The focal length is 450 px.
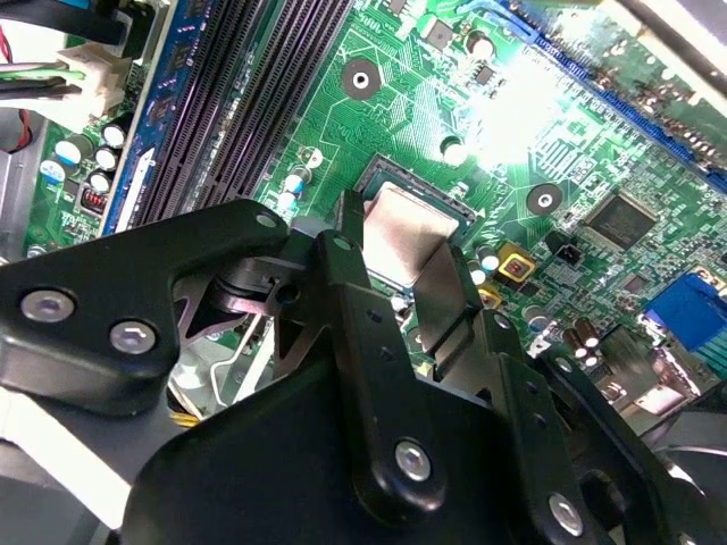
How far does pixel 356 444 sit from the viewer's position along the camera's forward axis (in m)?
0.066

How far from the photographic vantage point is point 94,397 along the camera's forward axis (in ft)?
0.201

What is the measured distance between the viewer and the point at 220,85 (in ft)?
0.444

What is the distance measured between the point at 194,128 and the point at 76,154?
0.040m

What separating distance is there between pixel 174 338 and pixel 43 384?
0.017 meters

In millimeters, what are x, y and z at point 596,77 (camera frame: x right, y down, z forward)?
(61, -50, 115)

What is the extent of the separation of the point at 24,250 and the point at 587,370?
0.792ft

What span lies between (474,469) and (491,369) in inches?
1.14

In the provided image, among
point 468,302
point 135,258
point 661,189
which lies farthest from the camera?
point 661,189

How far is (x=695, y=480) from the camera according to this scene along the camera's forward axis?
138mm

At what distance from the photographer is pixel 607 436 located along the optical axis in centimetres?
10.1

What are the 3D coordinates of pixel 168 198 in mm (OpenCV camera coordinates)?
(-67, -25, 154)

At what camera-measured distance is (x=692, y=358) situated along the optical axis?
0.565ft

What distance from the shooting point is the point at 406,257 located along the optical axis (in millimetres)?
165

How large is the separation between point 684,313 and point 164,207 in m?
0.194

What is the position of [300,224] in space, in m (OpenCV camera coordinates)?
(-0.017, -0.013, 0.124)

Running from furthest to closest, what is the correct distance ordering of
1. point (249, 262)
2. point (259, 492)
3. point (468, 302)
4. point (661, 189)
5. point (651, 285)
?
point (651, 285), point (661, 189), point (468, 302), point (249, 262), point (259, 492)

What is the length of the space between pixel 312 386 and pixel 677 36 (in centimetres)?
7.9

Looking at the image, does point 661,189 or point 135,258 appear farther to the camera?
point 661,189

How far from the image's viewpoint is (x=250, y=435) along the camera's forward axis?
0.062m

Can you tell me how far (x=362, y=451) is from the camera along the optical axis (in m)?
0.063

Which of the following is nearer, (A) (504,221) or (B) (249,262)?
(B) (249,262)

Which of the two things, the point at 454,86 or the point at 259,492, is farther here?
the point at 454,86
